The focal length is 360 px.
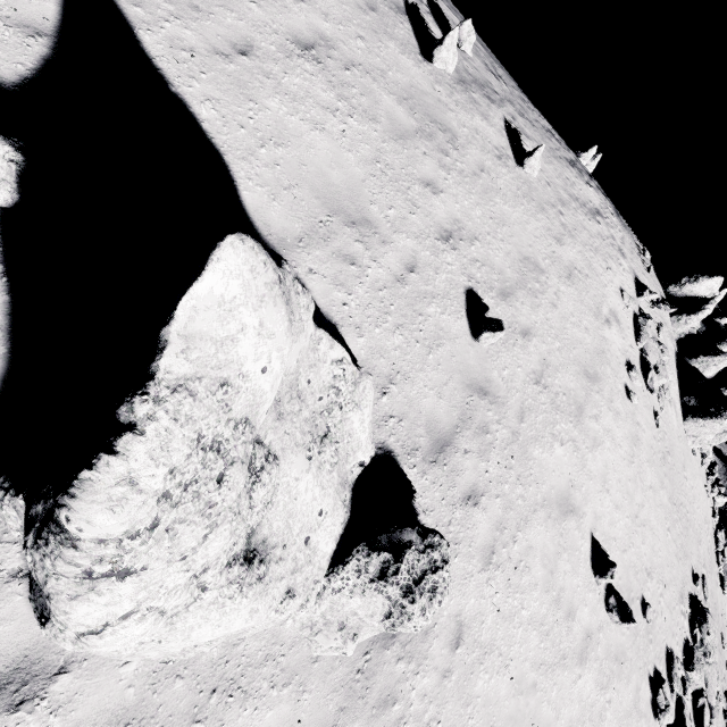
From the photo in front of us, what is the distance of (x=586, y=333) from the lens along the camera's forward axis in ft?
36.9

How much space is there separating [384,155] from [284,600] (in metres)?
7.10

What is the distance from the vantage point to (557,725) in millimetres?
6766

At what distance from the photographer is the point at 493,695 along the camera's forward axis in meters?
5.82

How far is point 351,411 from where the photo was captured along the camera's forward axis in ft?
15.2

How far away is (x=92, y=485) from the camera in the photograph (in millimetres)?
1689

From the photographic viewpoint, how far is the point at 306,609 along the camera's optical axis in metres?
3.83

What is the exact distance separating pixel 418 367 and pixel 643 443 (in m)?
11.9

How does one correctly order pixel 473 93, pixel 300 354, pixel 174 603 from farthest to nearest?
pixel 473 93 > pixel 300 354 > pixel 174 603

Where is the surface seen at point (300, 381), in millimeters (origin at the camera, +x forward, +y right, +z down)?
(3896, -676, 189)

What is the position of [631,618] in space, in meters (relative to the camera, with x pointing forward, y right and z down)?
(8.82, 6.49, 6.19)

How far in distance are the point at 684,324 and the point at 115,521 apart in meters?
27.9

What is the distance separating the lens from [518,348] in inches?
333

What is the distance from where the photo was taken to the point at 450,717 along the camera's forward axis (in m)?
5.21

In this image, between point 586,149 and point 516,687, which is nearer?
point 516,687

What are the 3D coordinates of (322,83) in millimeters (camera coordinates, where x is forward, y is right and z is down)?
(6266, -715, -4826)

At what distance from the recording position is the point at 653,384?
47.7ft

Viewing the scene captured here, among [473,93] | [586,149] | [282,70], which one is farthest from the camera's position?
[586,149]

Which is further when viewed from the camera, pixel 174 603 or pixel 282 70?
pixel 282 70

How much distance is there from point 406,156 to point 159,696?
338 inches

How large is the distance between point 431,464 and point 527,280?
593cm

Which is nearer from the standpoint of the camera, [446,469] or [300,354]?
[300,354]

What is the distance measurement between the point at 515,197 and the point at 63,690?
38.8ft
